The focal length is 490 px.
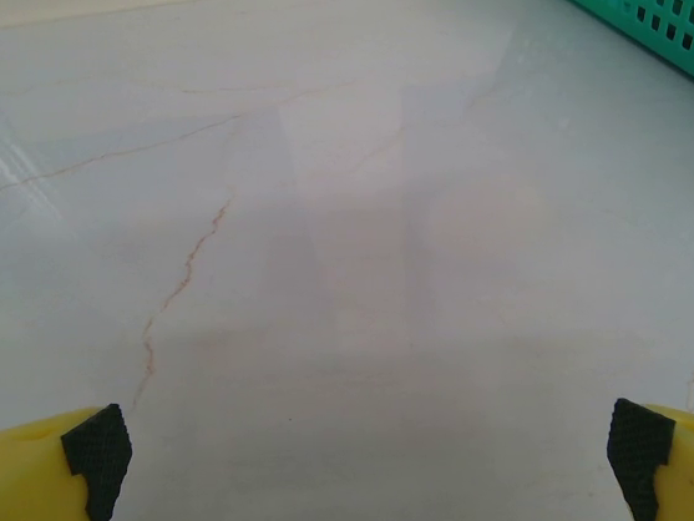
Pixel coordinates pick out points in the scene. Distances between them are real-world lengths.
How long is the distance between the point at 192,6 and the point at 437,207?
270mm

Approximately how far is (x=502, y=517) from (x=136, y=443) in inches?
4.60

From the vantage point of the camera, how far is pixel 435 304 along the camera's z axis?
182 millimetres

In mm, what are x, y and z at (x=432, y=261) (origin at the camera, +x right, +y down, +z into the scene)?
(34, 0, 194)

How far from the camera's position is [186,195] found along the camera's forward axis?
234mm

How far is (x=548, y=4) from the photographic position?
12.04 inches

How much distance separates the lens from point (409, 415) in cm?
15.8

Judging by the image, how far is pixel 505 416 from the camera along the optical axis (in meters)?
0.154

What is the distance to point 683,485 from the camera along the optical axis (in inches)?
2.86

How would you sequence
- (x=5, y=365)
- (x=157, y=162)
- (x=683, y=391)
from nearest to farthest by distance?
(x=683, y=391) → (x=5, y=365) → (x=157, y=162)

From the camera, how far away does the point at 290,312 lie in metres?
0.187

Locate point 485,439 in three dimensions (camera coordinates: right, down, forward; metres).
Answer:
(0.043, 0.055, 0.151)

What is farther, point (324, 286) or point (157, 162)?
point (157, 162)

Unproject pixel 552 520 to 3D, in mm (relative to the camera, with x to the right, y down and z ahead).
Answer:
(57, 72, 136)

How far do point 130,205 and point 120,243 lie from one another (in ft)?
0.079

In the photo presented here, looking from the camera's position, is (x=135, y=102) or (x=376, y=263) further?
(x=135, y=102)

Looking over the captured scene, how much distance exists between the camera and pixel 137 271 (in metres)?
0.209

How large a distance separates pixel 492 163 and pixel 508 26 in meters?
0.127

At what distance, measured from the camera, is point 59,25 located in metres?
0.365

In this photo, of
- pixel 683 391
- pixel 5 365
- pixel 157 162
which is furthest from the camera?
pixel 157 162

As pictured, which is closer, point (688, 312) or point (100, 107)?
point (688, 312)

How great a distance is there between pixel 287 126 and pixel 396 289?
0.390 feet

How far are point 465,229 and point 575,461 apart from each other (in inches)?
3.71
